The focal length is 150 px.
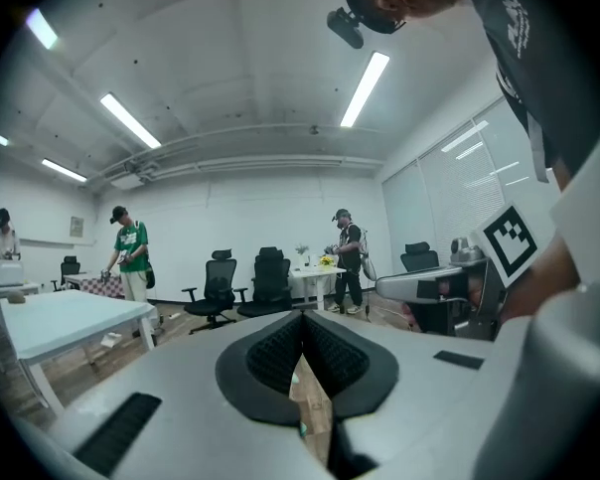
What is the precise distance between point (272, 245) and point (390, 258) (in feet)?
8.143

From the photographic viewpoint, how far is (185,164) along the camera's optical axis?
7.279 ft

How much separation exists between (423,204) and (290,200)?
237.6 cm

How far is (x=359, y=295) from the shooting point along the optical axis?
7.157ft

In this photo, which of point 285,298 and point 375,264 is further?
point 375,264

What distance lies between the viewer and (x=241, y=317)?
7.068ft

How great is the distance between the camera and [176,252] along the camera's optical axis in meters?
2.588

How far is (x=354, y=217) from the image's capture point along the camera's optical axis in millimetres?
3011

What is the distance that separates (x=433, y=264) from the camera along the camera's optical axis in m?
1.478

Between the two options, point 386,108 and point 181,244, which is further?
point 181,244

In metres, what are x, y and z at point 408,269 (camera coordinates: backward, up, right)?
(-1.556, -0.362, 1.301)

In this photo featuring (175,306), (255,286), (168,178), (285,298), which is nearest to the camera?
(285,298)

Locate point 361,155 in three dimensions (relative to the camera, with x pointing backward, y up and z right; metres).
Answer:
(-2.926, 1.872, 1.355)

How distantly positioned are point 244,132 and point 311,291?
10.845ft

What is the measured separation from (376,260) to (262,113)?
373.4cm

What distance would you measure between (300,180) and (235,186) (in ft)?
4.425

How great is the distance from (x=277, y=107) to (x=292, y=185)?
1.540 meters

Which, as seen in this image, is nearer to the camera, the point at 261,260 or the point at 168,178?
the point at 261,260

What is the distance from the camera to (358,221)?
3.008m

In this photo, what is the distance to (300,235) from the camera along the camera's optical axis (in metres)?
2.877

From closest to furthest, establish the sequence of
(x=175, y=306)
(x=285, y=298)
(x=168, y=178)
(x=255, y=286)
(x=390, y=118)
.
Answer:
(x=285, y=298) < (x=255, y=286) < (x=390, y=118) < (x=175, y=306) < (x=168, y=178)

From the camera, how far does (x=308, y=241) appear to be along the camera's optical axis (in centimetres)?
287.9

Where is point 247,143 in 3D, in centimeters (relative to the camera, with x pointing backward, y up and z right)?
(-269.8, 200.0, -108.3)
